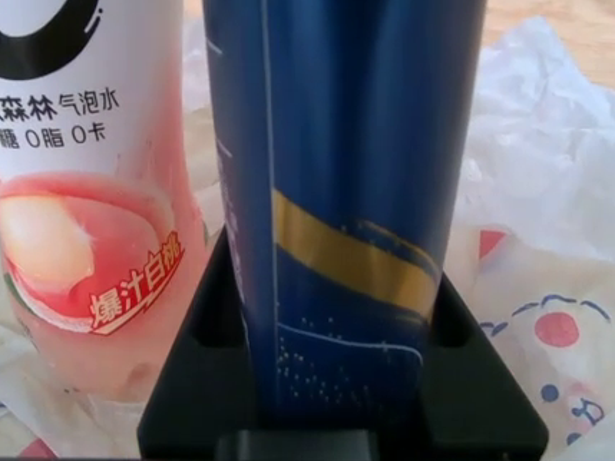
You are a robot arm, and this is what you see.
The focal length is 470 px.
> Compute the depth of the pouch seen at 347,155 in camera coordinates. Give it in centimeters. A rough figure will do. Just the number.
5
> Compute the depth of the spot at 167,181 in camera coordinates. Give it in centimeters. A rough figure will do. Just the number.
10
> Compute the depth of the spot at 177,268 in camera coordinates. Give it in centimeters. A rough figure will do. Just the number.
11
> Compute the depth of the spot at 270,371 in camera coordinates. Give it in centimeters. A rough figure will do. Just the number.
6
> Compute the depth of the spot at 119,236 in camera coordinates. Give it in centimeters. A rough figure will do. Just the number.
10
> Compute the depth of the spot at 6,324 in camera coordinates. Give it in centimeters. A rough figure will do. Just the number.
16
